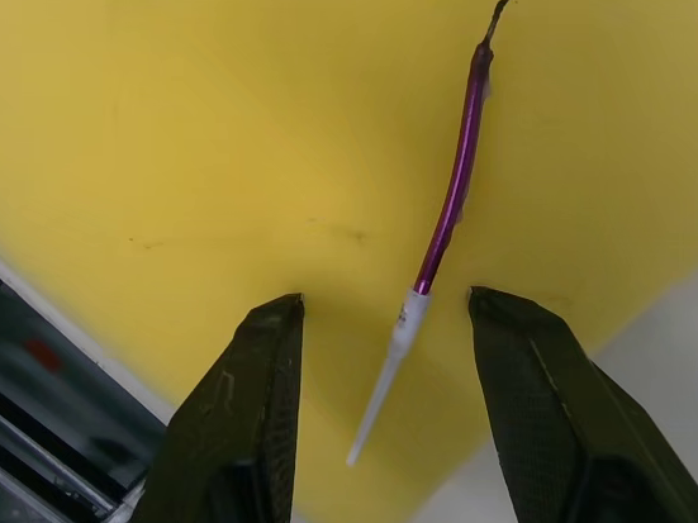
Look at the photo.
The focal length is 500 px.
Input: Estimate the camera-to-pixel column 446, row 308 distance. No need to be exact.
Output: 98 mm
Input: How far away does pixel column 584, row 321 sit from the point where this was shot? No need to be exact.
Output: 94 mm
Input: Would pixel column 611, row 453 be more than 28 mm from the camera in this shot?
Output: yes
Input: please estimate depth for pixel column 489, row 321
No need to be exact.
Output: 82 mm
